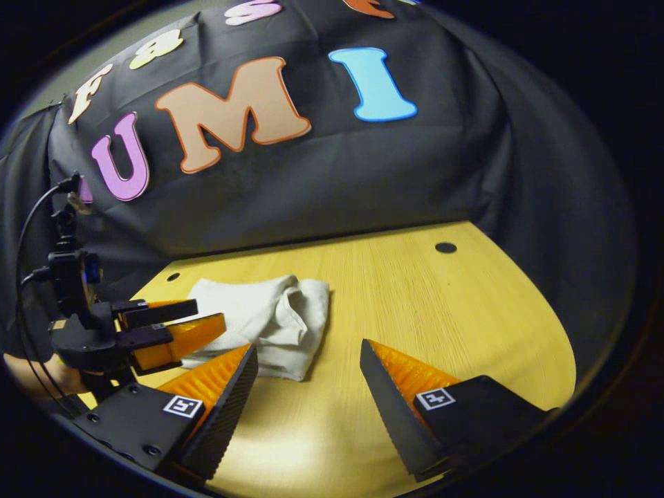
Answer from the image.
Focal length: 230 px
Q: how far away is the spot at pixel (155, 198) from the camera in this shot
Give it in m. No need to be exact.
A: Its depth is about 0.49m.
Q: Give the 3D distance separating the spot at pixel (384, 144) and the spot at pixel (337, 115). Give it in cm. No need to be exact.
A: Best guess: 14cm.
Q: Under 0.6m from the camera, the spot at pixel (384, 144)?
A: yes
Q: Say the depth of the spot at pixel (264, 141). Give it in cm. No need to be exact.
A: 47cm.
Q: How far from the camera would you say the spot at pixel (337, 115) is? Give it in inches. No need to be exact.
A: Depth: 18in.
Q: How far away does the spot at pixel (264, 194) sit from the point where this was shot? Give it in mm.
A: It's 548mm away.
